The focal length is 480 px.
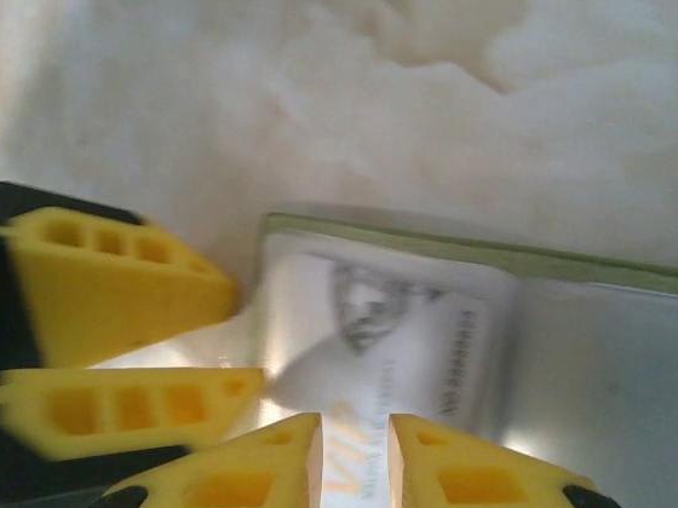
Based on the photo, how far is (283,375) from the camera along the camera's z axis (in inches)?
5.31

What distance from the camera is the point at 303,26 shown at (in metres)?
0.137

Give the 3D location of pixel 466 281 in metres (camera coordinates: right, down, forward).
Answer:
(0.029, 0.006, 0.108)

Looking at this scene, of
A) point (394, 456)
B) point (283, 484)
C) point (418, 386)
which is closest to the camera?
point (283, 484)

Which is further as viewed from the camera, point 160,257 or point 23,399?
point 160,257

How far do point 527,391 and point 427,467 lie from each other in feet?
0.158

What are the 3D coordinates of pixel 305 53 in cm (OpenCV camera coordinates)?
(-0.9, -5.7, 13.7)

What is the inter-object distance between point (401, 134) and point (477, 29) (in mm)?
30

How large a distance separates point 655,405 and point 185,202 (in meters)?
0.147

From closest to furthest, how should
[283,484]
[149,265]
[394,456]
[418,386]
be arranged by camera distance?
[283,484] < [394,456] < [418,386] < [149,265]

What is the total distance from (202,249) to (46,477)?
0.090m

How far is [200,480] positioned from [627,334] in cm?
8.7

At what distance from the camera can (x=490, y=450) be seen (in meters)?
0.073

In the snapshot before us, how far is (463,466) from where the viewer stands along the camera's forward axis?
6.9cm

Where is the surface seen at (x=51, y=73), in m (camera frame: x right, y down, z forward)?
(-0.123, -0.078, 0.207)

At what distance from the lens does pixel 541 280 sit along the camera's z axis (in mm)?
106

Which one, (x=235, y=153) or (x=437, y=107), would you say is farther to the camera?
(x=235, y=153)

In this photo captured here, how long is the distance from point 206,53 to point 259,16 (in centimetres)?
2.4

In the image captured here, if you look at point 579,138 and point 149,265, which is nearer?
point 579,138

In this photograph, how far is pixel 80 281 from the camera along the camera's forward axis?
126 mm

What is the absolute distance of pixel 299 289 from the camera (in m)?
0.132

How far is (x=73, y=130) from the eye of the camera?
20.1 centimetres

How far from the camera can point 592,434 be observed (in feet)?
0.328
